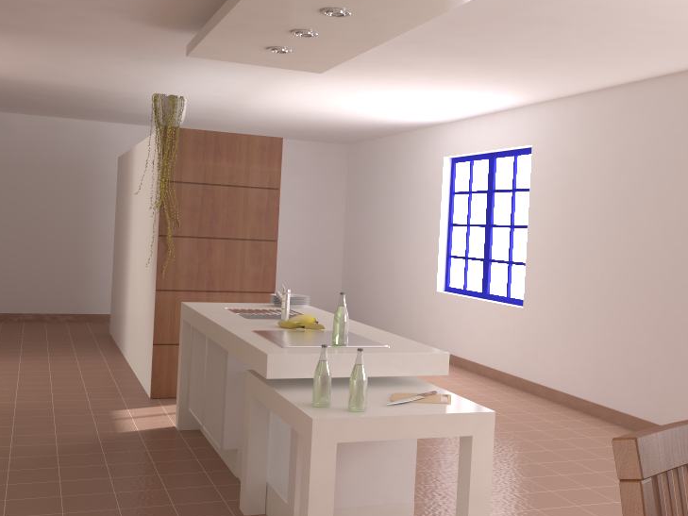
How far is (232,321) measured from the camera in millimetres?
4484

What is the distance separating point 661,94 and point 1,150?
25.3 ft

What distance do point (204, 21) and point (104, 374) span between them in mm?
3407

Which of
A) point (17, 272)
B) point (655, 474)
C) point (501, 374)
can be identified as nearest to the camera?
point (655, 474)

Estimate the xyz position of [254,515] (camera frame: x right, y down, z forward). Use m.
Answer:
(-0.40, 1.17, 3.84)

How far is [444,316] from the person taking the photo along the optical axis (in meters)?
8.70

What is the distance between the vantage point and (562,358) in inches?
264

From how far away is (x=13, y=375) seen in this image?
6.89m

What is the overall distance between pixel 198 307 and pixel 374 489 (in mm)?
1989

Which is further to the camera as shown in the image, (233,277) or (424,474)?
(233,277)

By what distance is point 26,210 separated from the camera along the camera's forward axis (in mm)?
10307

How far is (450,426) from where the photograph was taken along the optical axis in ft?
10.3

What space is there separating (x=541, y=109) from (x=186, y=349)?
3723 mm

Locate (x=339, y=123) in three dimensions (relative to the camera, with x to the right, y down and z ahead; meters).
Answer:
(-0.05, -1.50, 9.31)

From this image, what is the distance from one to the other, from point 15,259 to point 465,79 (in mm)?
6459

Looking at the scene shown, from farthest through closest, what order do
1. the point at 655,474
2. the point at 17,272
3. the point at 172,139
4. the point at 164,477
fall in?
the point at 17,272 > the point at 172,139 > the point at 164,477 > the point at 655,474

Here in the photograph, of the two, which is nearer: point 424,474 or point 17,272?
point 424,474

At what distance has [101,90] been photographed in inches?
311

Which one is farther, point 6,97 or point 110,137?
point 110,137

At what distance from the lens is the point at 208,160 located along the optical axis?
629 cm

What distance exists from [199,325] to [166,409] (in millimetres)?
1363

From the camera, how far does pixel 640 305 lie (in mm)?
5844

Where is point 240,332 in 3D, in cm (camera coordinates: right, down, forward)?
(-49, 35, 403)
